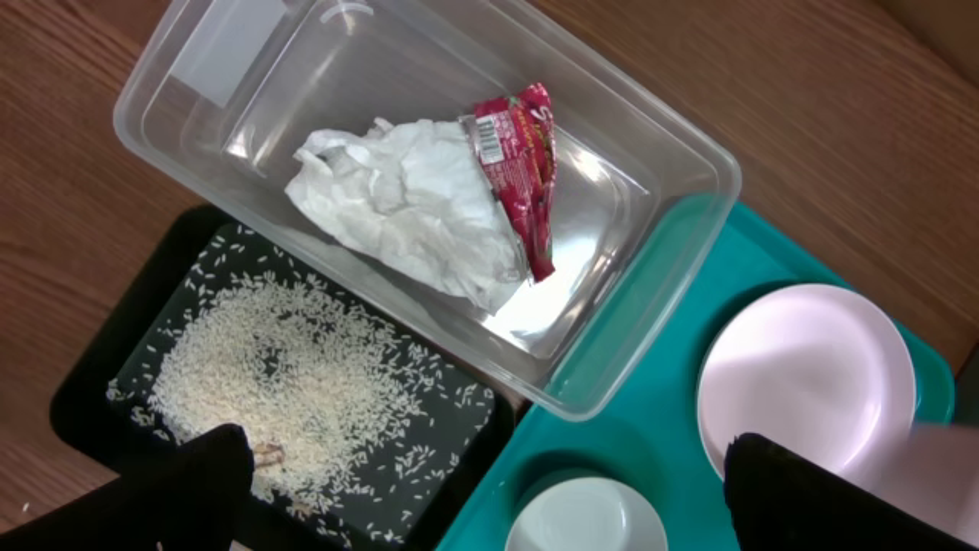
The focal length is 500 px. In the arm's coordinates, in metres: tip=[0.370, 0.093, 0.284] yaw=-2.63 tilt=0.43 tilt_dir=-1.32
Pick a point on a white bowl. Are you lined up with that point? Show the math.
White bowl: pixel (589, 515)
Spot straight below the gripper: (446, 308)
Error right in the picture ≈ 0.115 m
Error up in the picture ≈ -0.167 m
Picture right, in the arm's axes = (cos(yaw), sin(yaw)) = (cos(-2.63), sin(-2.63)) = (-0.872, -0.490)
Picture up, in the arm's axes = (-sin(yaw), cos(yaw)) = (0.490, -0.872)
Move = error right * picture right + error up * picture up = 0.115 * (-0.872, -0.490) + (-0.167) * (0.490, -0.872) = (-0.182, 0.089) m
Target = tip + move = (0.370, 0.093) + (-0.182, 0.089) = (0.188, 0.182) m
Distance to move = sqrt((-0.182)^2 + 0.089^2) = 0.203 m
Lined up (within 0.02 m)? 0.203 >= 0.02, so no
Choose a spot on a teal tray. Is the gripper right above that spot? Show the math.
Teal tray: pixel (637, 444)
Spot straight below the gripper: (446, 308)
Error right in the picture ≈ 0.154 m
Error up in the picture ≈ -0.112 m
Picture right, in the arm's axes = (cos(yaw), sin(yaw)) = (cos(-2.63), sin(-2.63)) = (-0.872, -0.490)
Picture up, in the arm's axes = (-sin(yaw), cos(yaw)) = (0.490, -0.872)
Move = error right * picture right + error up * picture up = 0.154 * (-0.872, -0.490) + (-0.112) * (0.490, -0.872) = (-0.189, 0.022) m
Target = tip + move = (0.370, 0.093) + (-0.189, 0.022) = (0.181, 0.115) m
Distance to move = sqrt((-0.189)^2 + 0.022^2) = 0.190 m
Lined up (within 0.02 m)? 0.190 >= 0.02, so no
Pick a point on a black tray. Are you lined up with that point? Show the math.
Black tray: pixel (94, 426)
Spot straight below the gripper: (446, 308)
Error right in the picture ≈ -0.254 m
Error up in the picture ≈ -0.086 m
Picture right, in the arm's axes = (cos(yaw), sin(yaw)) = (cos(-2.63), sin(-2.63)) = (-0.872, -0.490)
Picture up, in the arm's axes = (-sin(yaw), cos(yaw)) = (0.490, -0.872)
Move = error right * picture right + error up * picture up = -0.254 * (-0.872, -0.490) + (-0.086) * (0.490, -0.872) = (0.179, 0.199) m
Target = tip + move = (0.370, 0.093) + (0.179, 0.199) = (0.549, 0.292) m
Distance to move = sqrt(0.179^2 + 0.199^2) = 0.268 m
Lined up (within 0.02 m)? 0.268 >= 0.02, so no
